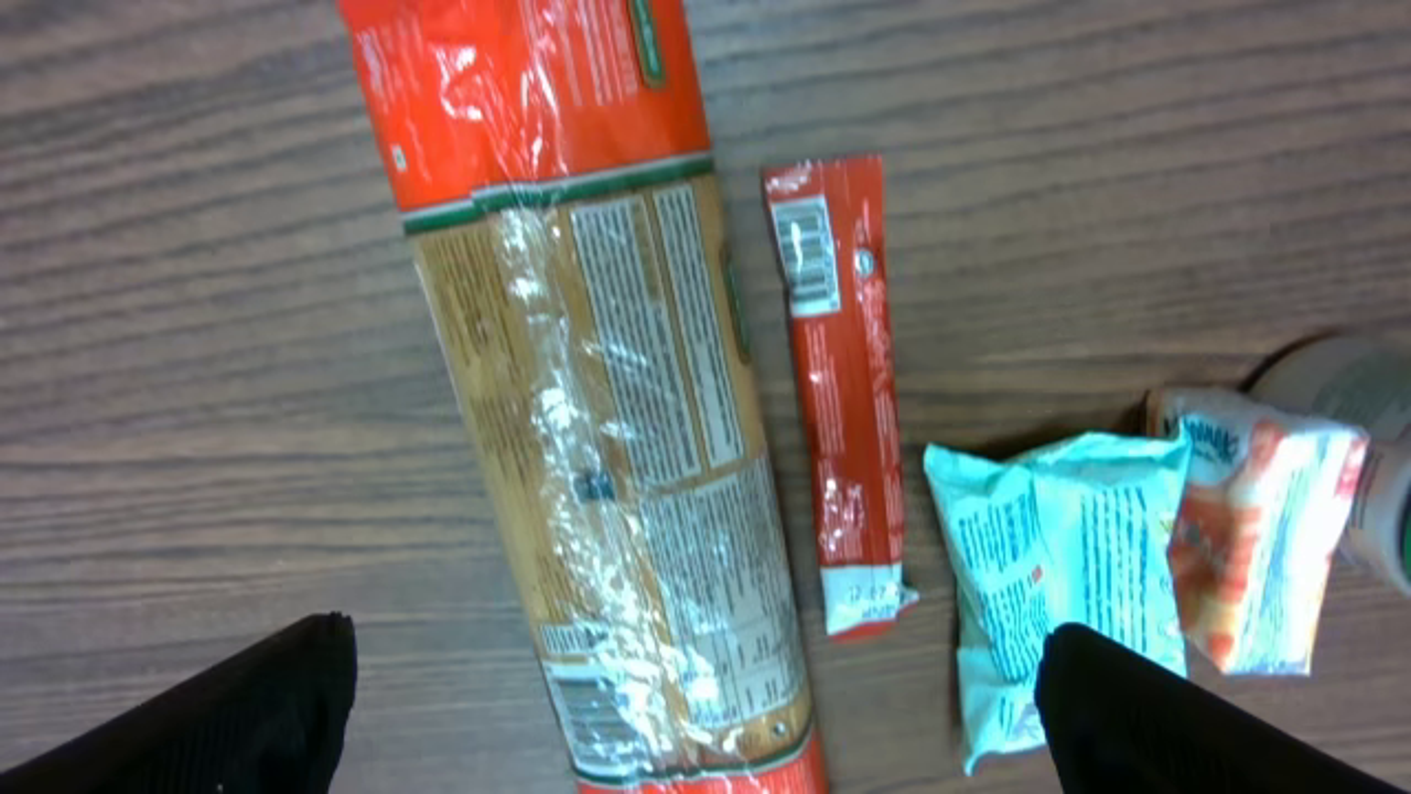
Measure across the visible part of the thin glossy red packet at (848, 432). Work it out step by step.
Real size ≈ 15.1 cm
Edges: (821, 162), (868, 632)
Size in pixels = √((868 − 821)² + (632 − 162)²) = 472 px
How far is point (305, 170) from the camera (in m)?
0.20
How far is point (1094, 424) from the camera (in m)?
0.23
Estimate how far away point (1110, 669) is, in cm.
7.9
